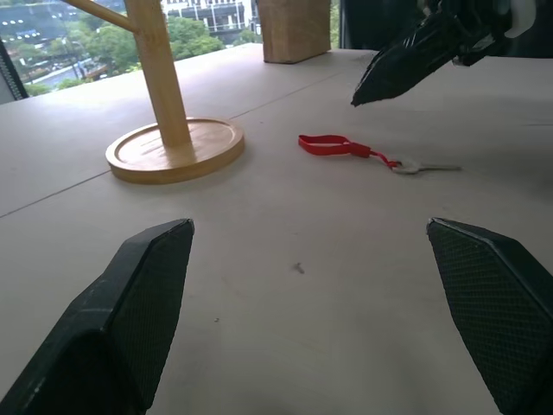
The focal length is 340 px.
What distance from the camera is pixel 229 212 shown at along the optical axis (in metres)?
0.222

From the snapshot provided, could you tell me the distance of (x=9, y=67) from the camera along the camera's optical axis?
0.635m

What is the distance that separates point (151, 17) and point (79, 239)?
166mm

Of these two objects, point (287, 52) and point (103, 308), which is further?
point (287, 52)

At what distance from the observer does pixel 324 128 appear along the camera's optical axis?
33.4 centimetres

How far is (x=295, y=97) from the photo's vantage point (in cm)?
44.1

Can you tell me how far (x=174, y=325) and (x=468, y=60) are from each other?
10.00 inches

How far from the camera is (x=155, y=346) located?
2.82 inches

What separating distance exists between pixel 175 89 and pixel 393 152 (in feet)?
0.620

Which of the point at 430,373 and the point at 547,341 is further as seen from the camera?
the point at 430,373

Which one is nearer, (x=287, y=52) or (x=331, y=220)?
(x=331, y=220)

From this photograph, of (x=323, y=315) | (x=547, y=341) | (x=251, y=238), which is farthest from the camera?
(x=251, y=238)

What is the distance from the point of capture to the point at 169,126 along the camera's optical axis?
0.299 m

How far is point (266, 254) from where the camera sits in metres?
0.181

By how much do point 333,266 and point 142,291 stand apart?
11.7 centimetres

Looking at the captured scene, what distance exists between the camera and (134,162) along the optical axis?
0.278 metres

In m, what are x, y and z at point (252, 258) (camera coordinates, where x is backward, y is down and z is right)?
(-0.179, 0.026, -0.012)

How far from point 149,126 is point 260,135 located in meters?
0.112

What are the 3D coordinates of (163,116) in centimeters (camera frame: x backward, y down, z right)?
(-29.6, -8.1, -9.8)

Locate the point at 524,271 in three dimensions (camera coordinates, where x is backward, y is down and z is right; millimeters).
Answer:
(-66, 12, 49)

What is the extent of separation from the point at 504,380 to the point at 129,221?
0.695 ft

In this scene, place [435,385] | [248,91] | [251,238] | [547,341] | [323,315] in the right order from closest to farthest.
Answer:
[547,341] < [435,385] < [323,315] < [251,238] < [248,91]

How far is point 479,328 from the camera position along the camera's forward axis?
0.076 meters
